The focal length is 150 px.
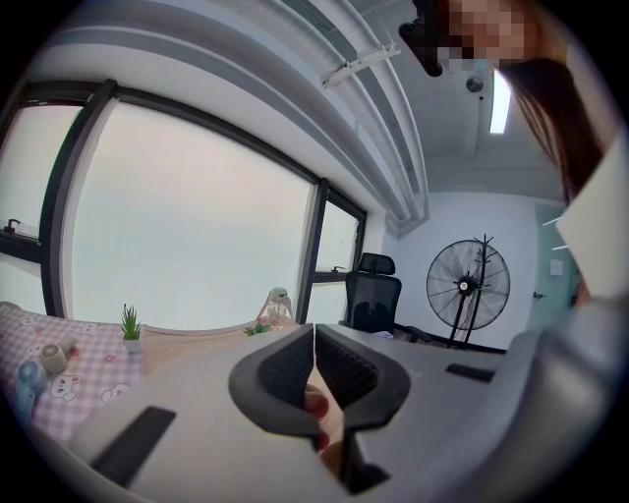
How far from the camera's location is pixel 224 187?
0.776m

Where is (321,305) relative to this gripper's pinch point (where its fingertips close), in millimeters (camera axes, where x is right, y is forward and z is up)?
(75, 1409, -526)

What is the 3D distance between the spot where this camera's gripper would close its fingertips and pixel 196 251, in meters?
0.886

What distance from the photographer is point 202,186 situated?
686 mm

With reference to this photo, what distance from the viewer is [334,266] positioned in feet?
5.339

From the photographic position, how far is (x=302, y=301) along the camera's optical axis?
1.223 m

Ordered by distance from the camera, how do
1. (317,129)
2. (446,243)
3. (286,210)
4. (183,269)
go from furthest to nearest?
(446,243)
(286,210)
(317,129)
(183,269)

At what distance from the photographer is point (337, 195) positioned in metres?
1.443

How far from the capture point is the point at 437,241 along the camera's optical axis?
6.739 ft

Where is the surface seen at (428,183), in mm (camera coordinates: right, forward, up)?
(2113, 2213, 1254)

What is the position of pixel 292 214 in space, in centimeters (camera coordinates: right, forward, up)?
(-17.4, 116.7, 29.1)

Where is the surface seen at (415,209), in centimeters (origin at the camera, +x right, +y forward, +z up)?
(158.1, 201.3, 64.1)

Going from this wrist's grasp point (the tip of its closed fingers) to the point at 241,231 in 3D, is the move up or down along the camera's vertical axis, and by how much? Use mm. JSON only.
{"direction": "up", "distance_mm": 176}

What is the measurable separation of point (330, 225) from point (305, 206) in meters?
0.365

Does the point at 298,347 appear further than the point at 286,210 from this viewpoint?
No

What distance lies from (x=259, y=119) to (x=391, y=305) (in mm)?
1659

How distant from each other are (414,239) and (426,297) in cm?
101.0

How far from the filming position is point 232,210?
2.718ft

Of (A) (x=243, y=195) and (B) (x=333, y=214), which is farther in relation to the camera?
(B) (x=333, y=214)

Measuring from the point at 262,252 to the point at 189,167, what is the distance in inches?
27.68

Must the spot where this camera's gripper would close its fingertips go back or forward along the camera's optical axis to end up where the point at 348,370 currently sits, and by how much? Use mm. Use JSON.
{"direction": "back", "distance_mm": 41}

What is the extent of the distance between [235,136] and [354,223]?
1562 mm

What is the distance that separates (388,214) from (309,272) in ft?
4.772

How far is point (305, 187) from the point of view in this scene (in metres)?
1.245

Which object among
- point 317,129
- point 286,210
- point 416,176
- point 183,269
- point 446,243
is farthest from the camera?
point 446,243

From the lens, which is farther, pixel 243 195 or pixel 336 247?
pixel 336 247

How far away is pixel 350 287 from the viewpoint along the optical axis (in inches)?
46.50
